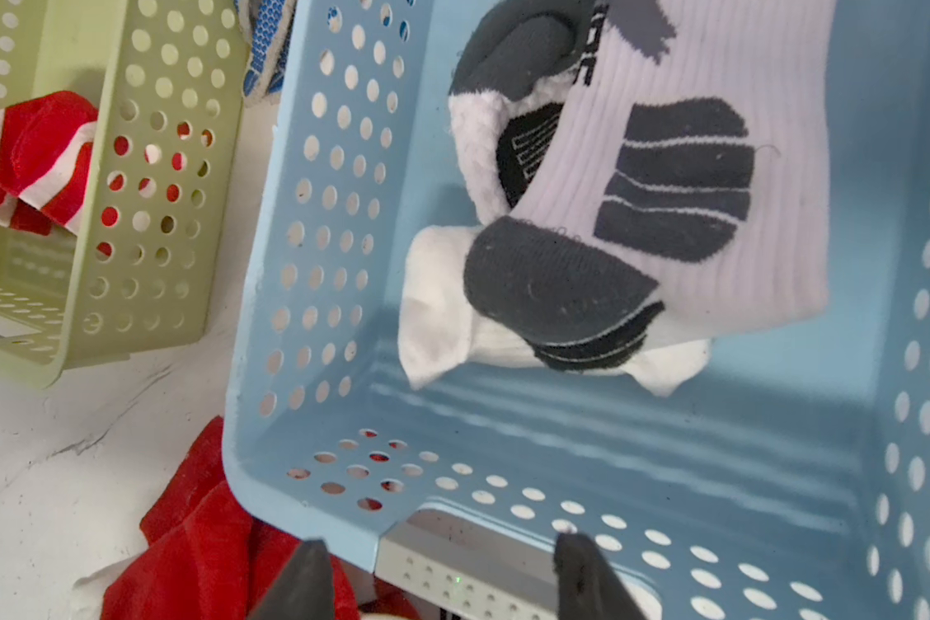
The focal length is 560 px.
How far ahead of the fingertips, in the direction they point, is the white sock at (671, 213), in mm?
It's 87 mm.
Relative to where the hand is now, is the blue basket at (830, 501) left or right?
Hmm, right.
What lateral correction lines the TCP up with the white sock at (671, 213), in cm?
Maybe 6.6 cm right.
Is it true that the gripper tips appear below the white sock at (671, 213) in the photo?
Yes.
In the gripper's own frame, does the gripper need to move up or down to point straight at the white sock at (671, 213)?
It's up in the gripper's frame.
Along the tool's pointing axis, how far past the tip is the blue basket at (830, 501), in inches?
Roughly 2.9 in ahead of the tips.
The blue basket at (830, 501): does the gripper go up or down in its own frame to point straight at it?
Go down.
